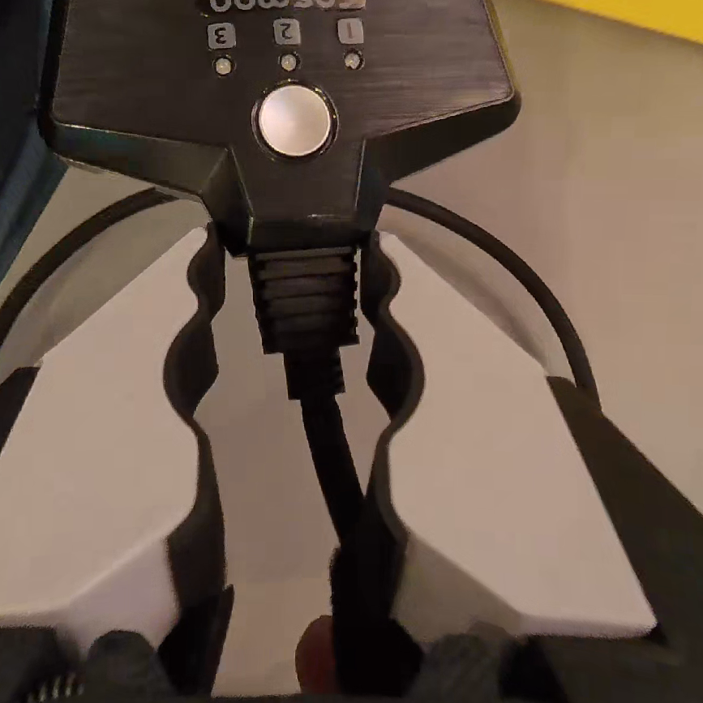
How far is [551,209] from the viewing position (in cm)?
32.8

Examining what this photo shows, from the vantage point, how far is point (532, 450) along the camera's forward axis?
0.085m

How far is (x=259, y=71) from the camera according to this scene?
12.6cm

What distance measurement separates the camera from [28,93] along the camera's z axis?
325 millimetres

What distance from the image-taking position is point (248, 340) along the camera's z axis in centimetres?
28.7

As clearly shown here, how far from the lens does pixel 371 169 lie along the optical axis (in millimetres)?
132

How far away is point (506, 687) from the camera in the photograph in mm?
71
